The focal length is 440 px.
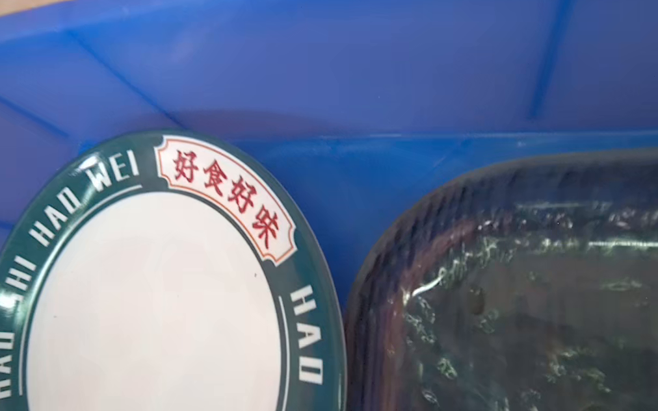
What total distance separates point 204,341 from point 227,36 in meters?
0.11

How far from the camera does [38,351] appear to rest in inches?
7.27

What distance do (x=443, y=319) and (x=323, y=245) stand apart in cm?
6.0

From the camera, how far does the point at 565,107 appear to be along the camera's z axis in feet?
0.54

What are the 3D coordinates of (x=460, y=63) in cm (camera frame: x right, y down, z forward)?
(3.7, -4.0, 14.6)

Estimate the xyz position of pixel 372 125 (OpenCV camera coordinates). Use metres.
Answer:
(0.015, -0.030, 0.189)

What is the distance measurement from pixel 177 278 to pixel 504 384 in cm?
12.7

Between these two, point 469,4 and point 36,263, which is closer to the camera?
point 469,4

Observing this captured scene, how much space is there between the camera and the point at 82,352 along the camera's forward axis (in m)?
0.19

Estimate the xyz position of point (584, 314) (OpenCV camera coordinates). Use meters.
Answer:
(0.073, 0.031, 0.149)

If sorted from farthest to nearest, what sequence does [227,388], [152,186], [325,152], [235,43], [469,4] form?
[325,152] → [152,186] → [227,388] → [235,43] → [469,4]

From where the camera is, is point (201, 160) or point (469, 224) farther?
point (201, 160)

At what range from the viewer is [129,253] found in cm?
19.2

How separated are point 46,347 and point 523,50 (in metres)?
0.22

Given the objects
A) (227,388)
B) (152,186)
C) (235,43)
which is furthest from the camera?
(152,186)

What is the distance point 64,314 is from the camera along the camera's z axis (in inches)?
7.47

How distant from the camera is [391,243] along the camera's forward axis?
16.2 cm

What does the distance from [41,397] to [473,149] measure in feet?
0.71

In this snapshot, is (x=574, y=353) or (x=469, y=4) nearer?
(x=469, y=4)

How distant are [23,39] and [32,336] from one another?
5.09 inches

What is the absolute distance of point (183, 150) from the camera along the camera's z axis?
17.8 cm

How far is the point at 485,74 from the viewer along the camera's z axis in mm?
150

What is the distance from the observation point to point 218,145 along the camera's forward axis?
171mm
